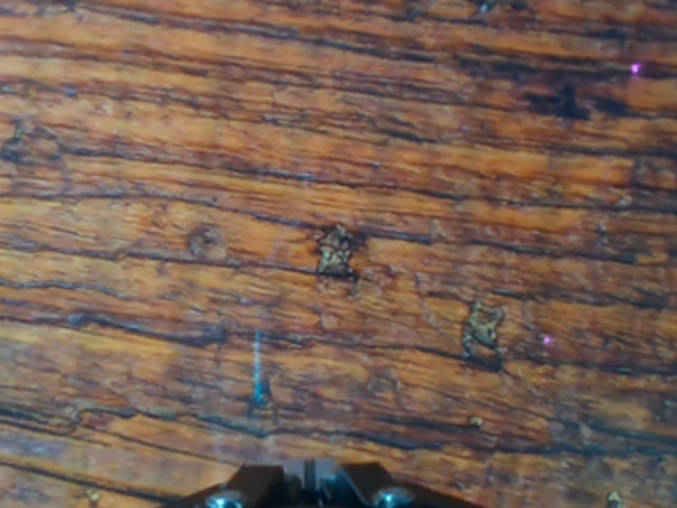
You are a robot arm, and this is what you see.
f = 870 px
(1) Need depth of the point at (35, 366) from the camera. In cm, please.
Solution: 40.2
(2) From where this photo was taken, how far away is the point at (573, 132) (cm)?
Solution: 39.7
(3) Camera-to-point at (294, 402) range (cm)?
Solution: 40.4
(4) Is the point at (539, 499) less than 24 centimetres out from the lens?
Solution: Nope
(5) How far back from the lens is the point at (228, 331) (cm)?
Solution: 40.2
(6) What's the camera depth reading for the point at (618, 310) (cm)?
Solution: 40.3
